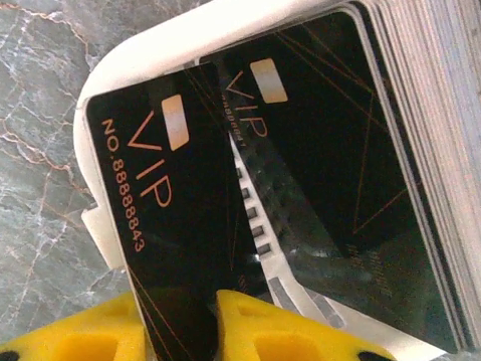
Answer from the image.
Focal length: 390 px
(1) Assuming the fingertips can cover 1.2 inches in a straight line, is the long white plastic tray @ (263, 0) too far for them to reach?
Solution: Yes
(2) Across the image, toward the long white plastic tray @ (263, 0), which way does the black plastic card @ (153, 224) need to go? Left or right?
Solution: Right
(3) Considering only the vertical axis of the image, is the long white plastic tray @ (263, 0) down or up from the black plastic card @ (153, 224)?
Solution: Up
